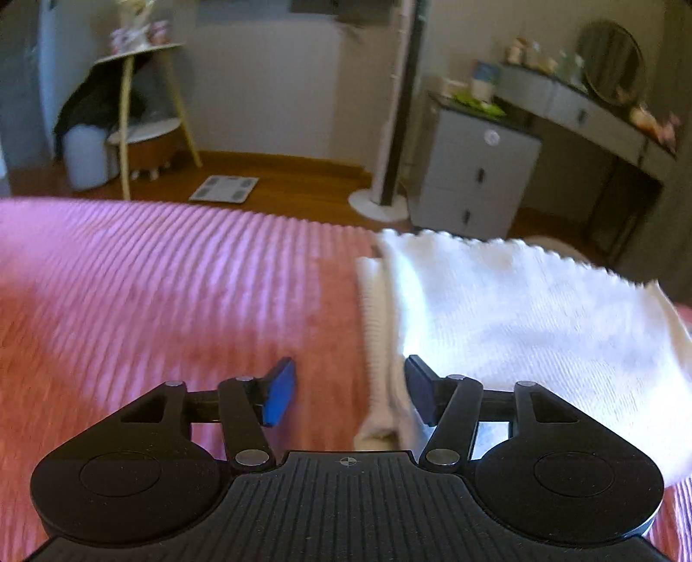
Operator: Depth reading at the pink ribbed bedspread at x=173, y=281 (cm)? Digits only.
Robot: 24.4
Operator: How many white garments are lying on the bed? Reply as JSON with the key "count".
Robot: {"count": 1}
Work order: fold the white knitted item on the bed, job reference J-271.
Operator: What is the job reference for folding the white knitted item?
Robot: J-271
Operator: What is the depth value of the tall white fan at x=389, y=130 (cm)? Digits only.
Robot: 113.3
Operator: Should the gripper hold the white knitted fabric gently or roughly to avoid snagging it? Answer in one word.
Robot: Gently
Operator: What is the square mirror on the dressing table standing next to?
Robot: The mirror is round; bottles stand beside it.
